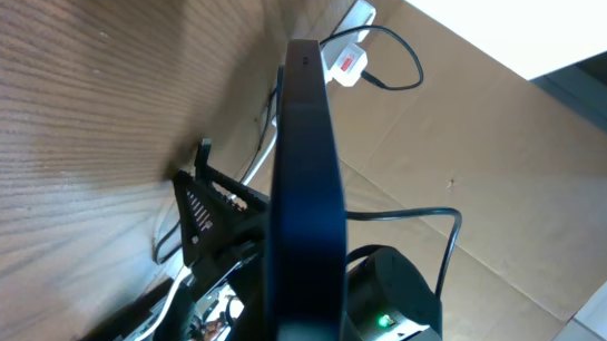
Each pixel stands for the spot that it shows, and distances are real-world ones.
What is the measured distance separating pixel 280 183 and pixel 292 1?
0.27 m

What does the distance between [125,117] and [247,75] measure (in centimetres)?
14.5

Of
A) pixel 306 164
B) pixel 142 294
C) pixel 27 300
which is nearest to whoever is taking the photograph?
pixel 306 164

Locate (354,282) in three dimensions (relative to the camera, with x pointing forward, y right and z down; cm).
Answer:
(24.1, 3.4, 7.5)

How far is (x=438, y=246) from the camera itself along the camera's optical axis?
918 millimetres

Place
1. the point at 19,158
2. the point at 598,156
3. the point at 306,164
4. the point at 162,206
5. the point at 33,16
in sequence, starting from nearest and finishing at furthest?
1. the point at 306,164
2. the point at 33,16
3. the point at 19,158
4. the point at 162,206
5. the point at 598,156

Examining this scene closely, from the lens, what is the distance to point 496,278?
0.90m

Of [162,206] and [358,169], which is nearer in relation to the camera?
[162,206]

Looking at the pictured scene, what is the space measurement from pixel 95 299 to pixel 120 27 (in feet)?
0.99

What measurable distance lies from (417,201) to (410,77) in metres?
0.31

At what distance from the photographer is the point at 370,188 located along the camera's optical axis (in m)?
0.94

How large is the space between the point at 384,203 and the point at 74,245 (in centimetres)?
78.7

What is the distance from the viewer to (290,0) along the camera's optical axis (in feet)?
0.94

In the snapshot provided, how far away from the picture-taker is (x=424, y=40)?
2.979 feet

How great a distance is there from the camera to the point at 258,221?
280 millimetres

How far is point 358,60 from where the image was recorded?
476 mm

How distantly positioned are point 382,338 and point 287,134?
8.10 inches

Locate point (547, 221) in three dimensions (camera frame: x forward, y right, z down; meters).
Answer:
(0.880, 0.592, 0.123)

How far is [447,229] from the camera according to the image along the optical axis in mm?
915

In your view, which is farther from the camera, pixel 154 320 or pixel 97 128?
pixel 154 320

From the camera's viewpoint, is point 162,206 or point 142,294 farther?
point 142,294

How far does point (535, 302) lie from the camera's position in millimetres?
888

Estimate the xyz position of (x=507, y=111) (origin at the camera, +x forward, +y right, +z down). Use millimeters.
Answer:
(886, 496, -143)
